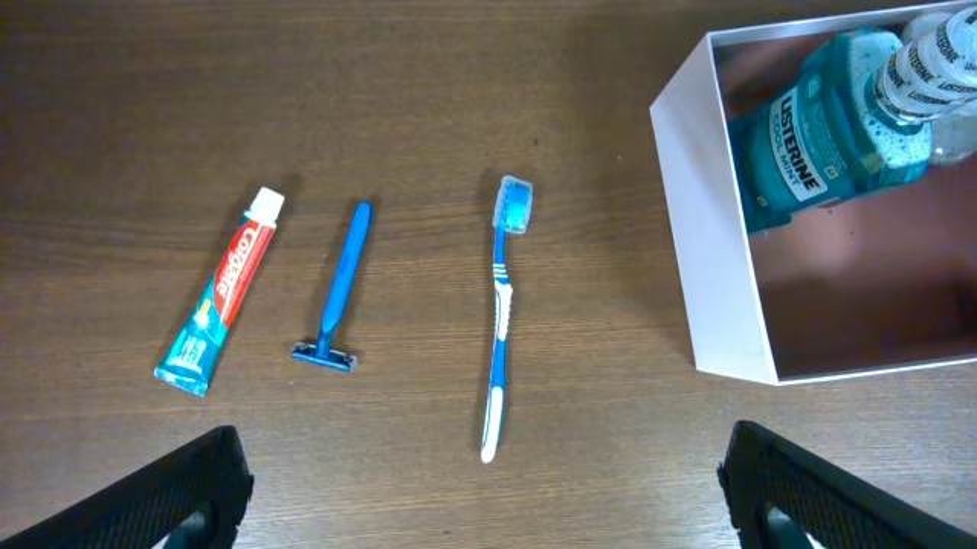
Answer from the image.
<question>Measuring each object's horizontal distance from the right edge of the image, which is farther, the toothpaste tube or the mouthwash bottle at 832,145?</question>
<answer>the toothpaste tube</answer>
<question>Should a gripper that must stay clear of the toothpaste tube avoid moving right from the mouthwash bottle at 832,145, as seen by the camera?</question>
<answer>no</answer>
